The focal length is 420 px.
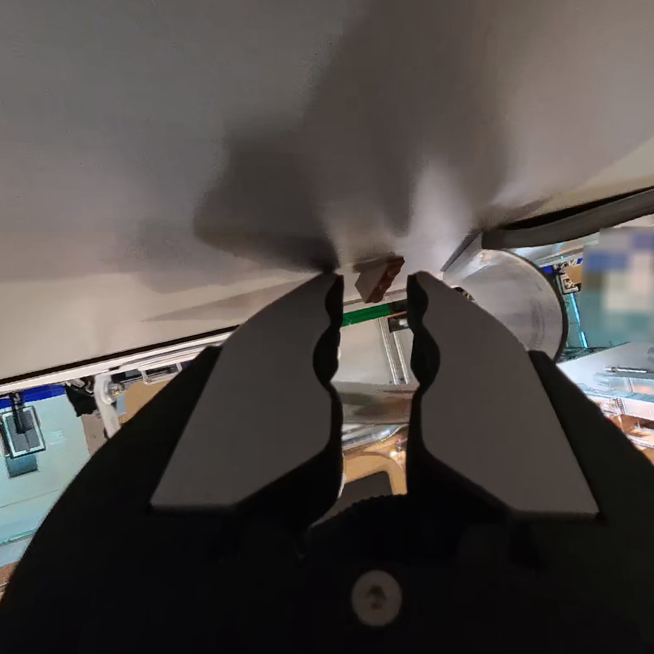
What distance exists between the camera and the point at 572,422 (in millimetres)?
74

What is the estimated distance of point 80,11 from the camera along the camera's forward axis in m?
0.024

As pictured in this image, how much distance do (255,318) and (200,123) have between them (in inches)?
2.79

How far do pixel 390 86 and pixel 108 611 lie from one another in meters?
0.068

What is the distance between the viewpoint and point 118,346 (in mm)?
236

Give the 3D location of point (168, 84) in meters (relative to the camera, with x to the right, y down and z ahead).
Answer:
(-0.011, -0.018, 0.032)

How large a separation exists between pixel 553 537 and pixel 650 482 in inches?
0.82

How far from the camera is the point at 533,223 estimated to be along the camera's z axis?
0.131m

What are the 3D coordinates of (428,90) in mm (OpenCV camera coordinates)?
(10, -23, 38)

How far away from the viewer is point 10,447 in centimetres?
333.6

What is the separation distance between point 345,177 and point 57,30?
3.6cm

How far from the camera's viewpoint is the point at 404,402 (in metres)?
0.139

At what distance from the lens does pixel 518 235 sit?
12.5 cm

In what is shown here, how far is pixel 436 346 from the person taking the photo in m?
0.094

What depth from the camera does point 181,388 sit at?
3.44 inches

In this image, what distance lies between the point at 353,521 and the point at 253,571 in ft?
0.104

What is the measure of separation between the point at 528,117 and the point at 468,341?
5.6 centimetres

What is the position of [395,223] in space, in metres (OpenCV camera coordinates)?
(0.016, -0.023, 0.090)
